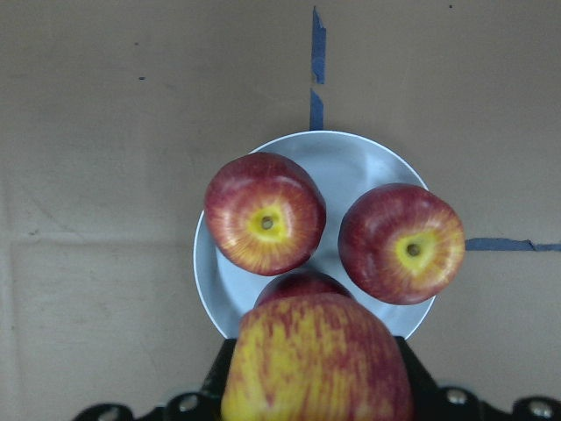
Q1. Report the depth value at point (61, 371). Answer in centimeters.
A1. 32.4 cm.

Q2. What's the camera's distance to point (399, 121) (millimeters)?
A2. 299 mm.

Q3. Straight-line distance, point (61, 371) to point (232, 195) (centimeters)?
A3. 22.0 cm.

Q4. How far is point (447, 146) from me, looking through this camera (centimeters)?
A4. 30.3 cm.

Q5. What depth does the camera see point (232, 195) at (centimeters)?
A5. 23.5 cm.

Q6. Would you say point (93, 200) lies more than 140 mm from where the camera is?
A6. Yes.

